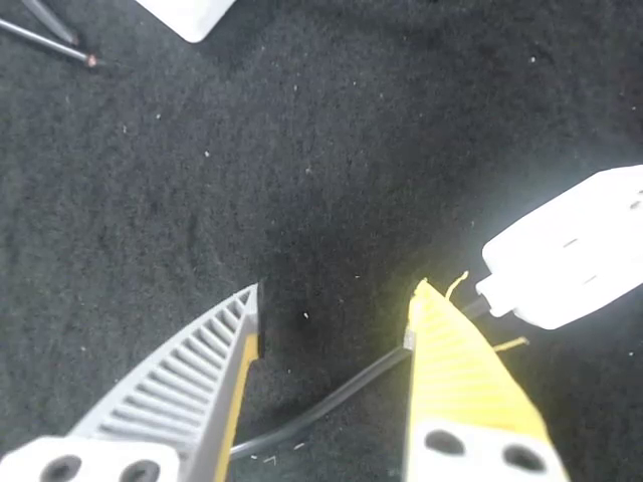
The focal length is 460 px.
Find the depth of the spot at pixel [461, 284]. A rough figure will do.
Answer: That's 145mm.
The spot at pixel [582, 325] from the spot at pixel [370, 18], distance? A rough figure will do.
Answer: About 119mm, straight-line.
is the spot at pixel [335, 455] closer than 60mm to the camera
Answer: no
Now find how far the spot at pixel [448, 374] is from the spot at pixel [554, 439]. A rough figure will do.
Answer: Roughly 85mm in a straight line.
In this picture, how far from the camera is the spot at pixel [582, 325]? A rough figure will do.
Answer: About 147mm.
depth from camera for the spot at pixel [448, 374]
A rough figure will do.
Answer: The depth is 88mm.
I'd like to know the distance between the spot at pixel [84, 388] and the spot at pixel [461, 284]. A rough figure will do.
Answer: approx 118mm
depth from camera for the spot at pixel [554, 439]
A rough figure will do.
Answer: 145mm from the camera.
